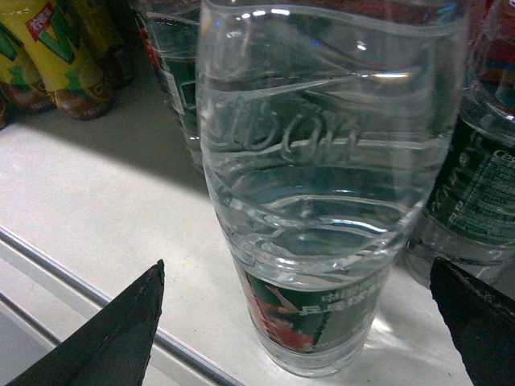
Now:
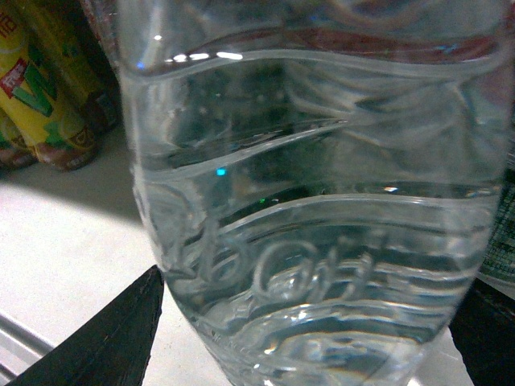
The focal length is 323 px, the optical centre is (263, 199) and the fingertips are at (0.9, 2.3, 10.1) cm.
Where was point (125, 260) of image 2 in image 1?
[138, 203]
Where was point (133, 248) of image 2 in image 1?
[145, 195]
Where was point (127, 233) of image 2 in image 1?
[138, 181]
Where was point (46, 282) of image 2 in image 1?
[63, 217]
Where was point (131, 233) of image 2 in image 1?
[142, 182]
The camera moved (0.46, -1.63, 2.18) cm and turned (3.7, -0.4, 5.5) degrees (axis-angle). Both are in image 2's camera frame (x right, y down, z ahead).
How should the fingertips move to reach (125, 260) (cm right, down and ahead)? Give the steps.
Match in image 1: (138, 203)
Lens distortion: small
Without the rotation = (138, 203) rotated by (-3.7, 0.4, -5.5) degrees = (142, 236)
Shift in y = 236 - 260 = -24 px
Pixels from centre = 236 - 199 = 37 px
Depth = (focal length * move down - pixels from centre * move ahead) / shift = (323 * (-1.63) - 37 * 2.18) / (-24) = (-526.49 - 80.66) / (-24) = -607.15 / (-24) = 25.3 cm
Right of the camera = (x - centre x) * depth / focal length = (125 - 263) * 25.3 / 323 = -10.8 cm
Down from the camera = (y - centre y) * depth / focal length = (260 - 199) * 25.3 / 323 = 4.8 cm
From the fingertips = (right, down, depth) - fingertips = (-10.8, 4.8, 25.3) - (0.9, 2.3, 10.1) = (-11.7, 2.5, 15.2) cm
Would closing now pinch that exact spot? no
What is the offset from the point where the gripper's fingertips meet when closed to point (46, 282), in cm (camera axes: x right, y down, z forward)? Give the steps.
Match in image 1: (63, 217)
Lens distortion: small
Without the rotation = (63, 217) rotated by (-3.7, 0.4, -5.5) degrees = (68, 257)
Shift in y = 257 - 282 = -25 px
Pixels from centre = 257 - 199 = 58 px
Depth = (focal length * move down - pixels from centre * move ahead) / shift = (323 * (-1.63) - 58 * 2.18) / (-25) = (-526.49 - 126.44) / (-25) = -652.93 / (-25) = 26.1 cm
Right of the camera ~ -17.7 cm
Down from the camera ~ 6.8 cm
From the fingertips = (right, down, depth) - fingertips = (-17.7, 6.8, 26.1) - (0.9, 2.3, 10.1) = (-18.6, 4.5, 16.0) cm
Would closing now pinch that exact spot? no
